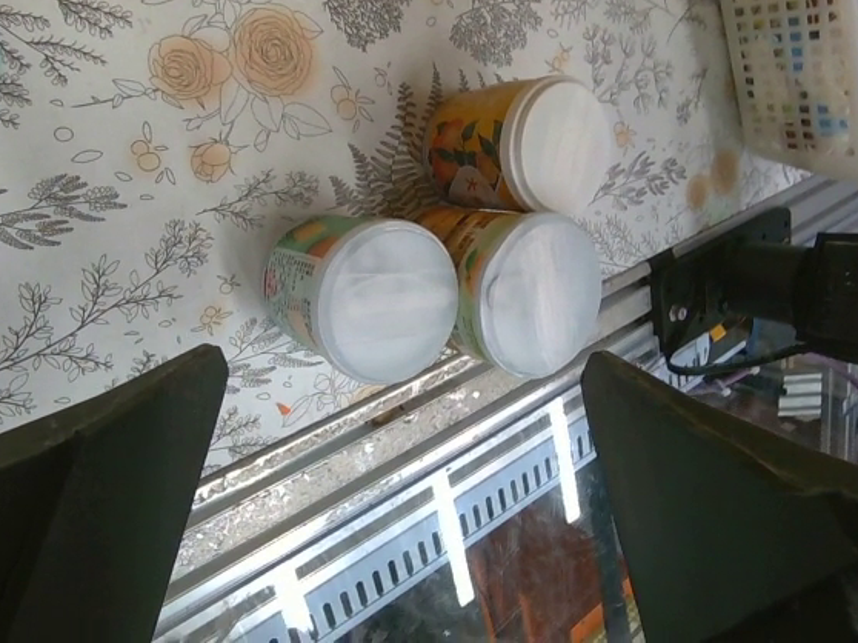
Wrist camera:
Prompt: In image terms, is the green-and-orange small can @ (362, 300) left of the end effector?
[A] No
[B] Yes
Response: B

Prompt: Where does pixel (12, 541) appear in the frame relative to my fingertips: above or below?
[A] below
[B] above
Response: A

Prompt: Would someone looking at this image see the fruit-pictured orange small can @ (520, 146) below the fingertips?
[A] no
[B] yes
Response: A

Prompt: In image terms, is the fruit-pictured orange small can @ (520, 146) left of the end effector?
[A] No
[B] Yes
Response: A

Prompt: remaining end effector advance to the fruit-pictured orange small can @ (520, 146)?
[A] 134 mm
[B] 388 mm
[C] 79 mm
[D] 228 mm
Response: A

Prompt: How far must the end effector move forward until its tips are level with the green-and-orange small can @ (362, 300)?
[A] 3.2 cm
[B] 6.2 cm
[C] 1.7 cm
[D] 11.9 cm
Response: B

